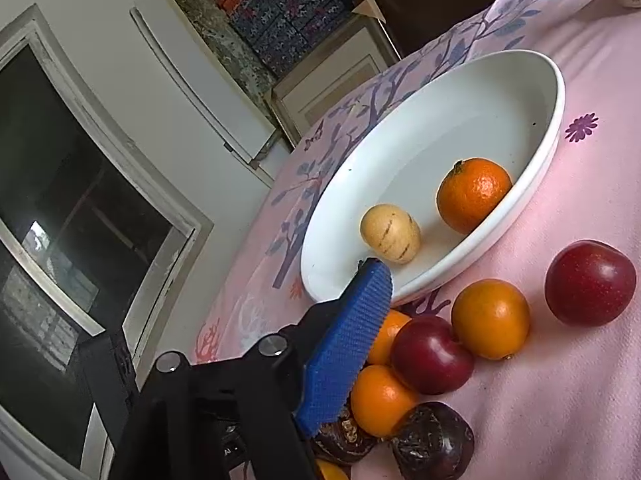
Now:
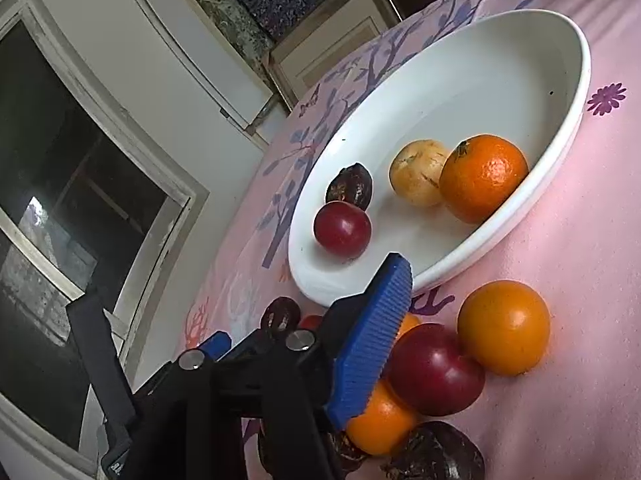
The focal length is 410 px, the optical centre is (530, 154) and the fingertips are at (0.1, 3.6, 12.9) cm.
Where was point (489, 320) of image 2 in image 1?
[476, 311]
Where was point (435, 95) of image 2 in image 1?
[432, 129]
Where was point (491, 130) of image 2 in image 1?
[481, 154]
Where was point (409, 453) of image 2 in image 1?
[409, 426]
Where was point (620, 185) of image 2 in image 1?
[590, 199]
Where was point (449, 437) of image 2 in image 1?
[444, 414]
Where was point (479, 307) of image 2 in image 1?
[468, 301]
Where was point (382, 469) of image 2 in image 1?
[385, 441]
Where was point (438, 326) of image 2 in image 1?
[435, 318]
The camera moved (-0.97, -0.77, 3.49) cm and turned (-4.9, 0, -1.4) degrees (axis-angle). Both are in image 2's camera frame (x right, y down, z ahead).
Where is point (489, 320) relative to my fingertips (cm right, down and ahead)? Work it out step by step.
Match in image 1: (476, 311)
Lens distortion: small
Corrected for the turn = (476, 311) rotated by (4.9, 0, 1.4) degrees = (474, 271)
Disparity in y = 271 - 320 = -49 px
Pixels from centre = 271 - 154 = 117 px
Depth = (focal length * move down - pixels from centre * move ahead) / disparity = (410 * (-0.77) - 117 * 3.49) / (-49) = (-315.7 - 408.33) / (-49) = -724.03 / (-49) = 14.8 cm
Right of the camera ~ -1.6 cm
Down from the camera ~ 6.4 cm
Offset = (right, down, depth) - fingertips = (-1.6, 6.4, 14.8) - (0.1, 3.6, 12.9) = (-1.7, 2.8, 1.9) cm
Is that point where the fingertips would close? no
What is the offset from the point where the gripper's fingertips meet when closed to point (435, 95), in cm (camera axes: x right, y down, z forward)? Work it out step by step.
Match in image 1: (432, 129)
Lens distortion: small
Corrected for the turn = (432, 129) rotated by (4.9, 0, 1.4) degrees = (432, 91)
Disparity in y = 91 - 95 = -4 px, too small to triangulate
Depth ~ 34.6 cm
Right of the camera ~ -8.2 cm
Down from the camera ~ -5.1 cm
Offset = (right, down, depth) - fingertips = (-8.2, -5.1, 34.6) - (0.1, 3.6, 12.9) = (-8.3, -8.7, 21.7) cm
Is that point where the fingertips would close? no
